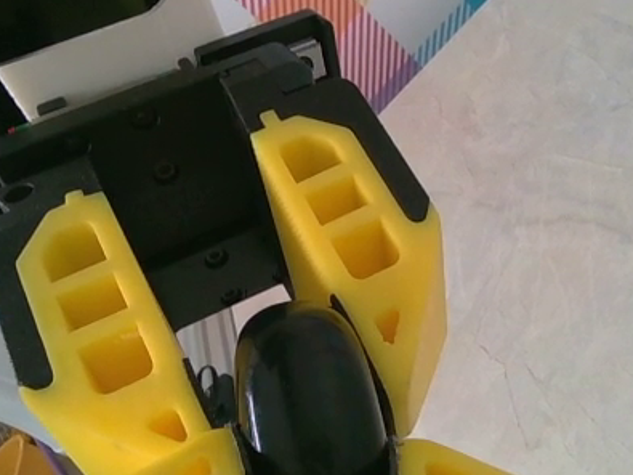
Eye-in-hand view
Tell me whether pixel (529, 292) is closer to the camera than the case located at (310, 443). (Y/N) N.
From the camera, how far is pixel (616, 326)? 15.4 inches.
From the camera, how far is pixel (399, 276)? 4.4 inches.
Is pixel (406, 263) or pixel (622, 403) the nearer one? Pixel (406, 263).
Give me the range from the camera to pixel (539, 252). 18.1 inches.
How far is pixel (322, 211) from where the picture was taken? 4.8 inches.
